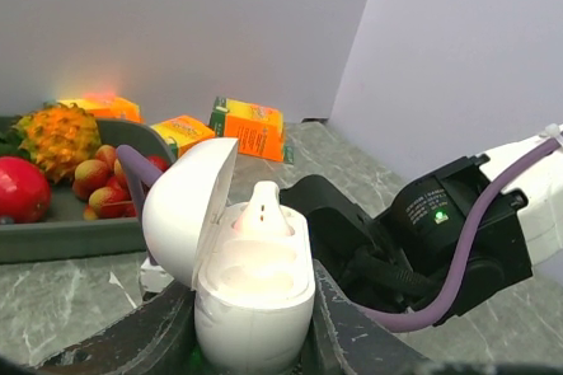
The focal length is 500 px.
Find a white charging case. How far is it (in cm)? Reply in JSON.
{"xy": [250, 277], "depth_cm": 10.7}
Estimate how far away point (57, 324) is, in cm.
49.0
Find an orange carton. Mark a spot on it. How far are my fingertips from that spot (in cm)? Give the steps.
Where the fingertips would meet: at (261, 267), depth: about 14.9 cm
Orange carton: at (259, 129), depth: about 86.0 cm
Ahead = object depth - fingertip depth = 86.0 - 14.9 = 71.1 cm
Right of the fingertips: about -3.2 cm
Down from the fingertips: about -15.4 cm
Total distance = sqrt(ahead^2 + right^2 + down^2) = sqrt(71.1^2 + (-3.2)^2 + (-15.4)^2) = 72.8 cm
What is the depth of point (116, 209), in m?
0.584
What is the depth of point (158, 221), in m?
0.093
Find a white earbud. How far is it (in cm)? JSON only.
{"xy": [262, 218], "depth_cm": 12.5}
